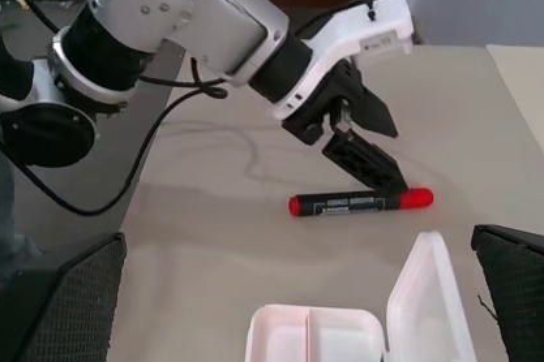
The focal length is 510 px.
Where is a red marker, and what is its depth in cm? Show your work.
Position in the image: (330, 203)
Edge pixels: (288, 206), (432, 198)
Apparent size = √((432 - 288)² + (206 - 198)²) = 144 px
Actual size ≈ 12.2 cm
Depth = focal length × actual size / apparent size = 510 × 12.2 / 144 = 43.2 cm
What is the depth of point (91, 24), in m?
0.32
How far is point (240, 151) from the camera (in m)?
0.48
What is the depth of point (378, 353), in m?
0.33
